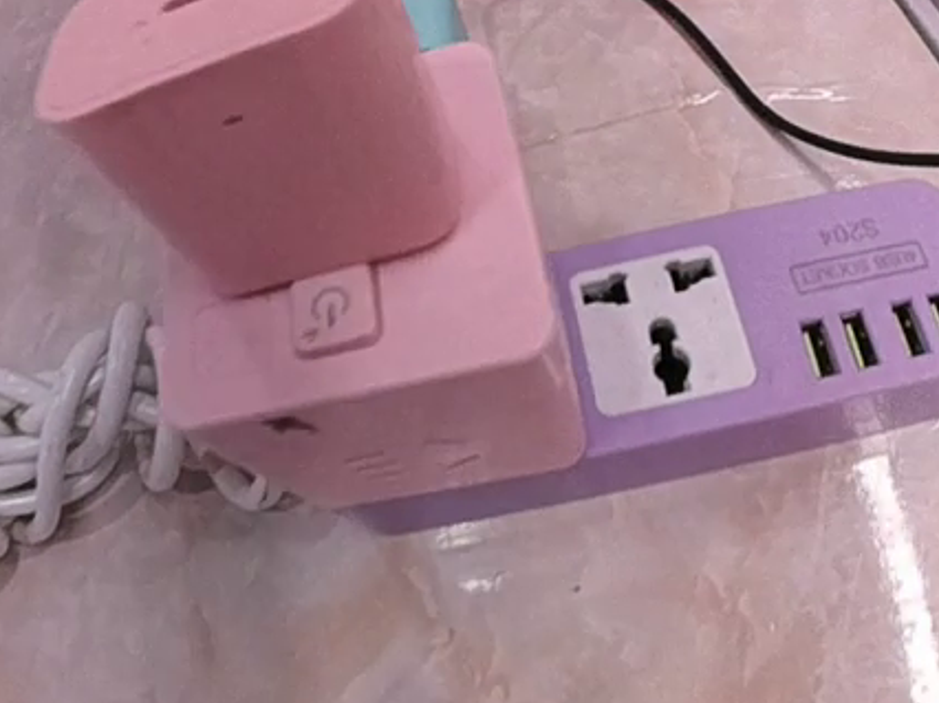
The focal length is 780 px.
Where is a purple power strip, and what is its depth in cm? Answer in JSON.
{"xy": [865, 294], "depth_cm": 14.3}
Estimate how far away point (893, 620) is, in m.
0.147
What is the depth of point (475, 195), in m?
0.107
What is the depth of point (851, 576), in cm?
15.4
